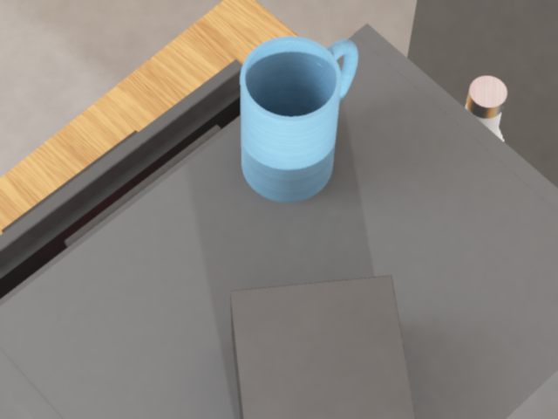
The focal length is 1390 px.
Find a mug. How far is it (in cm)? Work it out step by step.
Location: (292, 90)
Endpoints: (241, 116), (337, 122)
Size in the image = √((337 − 241)² + (122 − 116)²) = 96 px
Actual size ≈ 6.3 cm
Distance = focal length × actual size / size in the image = 1390 × 6.3 / 96 = 91.2 cm
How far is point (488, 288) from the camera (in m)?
0.947
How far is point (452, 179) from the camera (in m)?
0.987
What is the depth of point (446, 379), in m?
0.915
